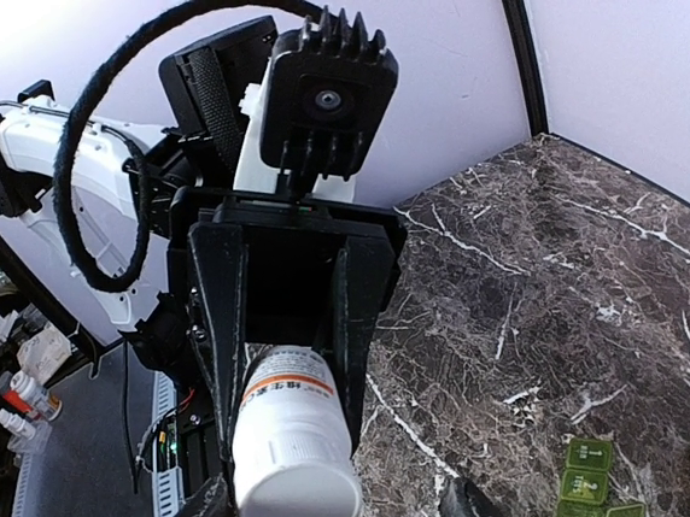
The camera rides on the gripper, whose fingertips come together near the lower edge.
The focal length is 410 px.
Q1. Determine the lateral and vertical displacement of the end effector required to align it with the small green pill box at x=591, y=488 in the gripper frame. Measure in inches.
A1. 8.1 inches right, 6.8 inches down

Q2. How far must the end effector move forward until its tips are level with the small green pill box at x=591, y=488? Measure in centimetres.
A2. Approx. 11.0 centimetres

